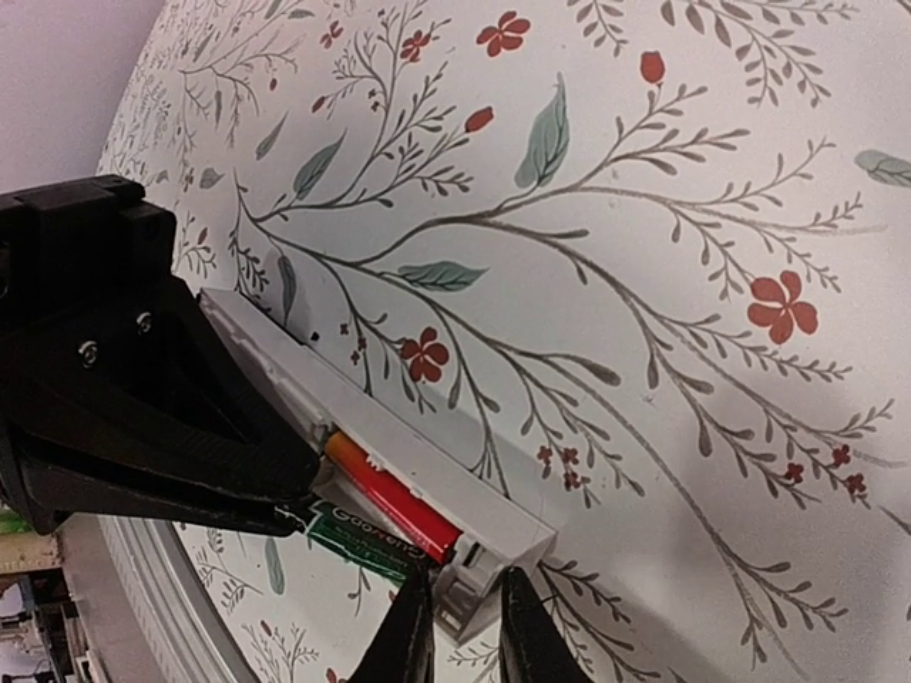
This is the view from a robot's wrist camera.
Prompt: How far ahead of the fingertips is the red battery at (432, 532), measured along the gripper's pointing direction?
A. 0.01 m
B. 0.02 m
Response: A.

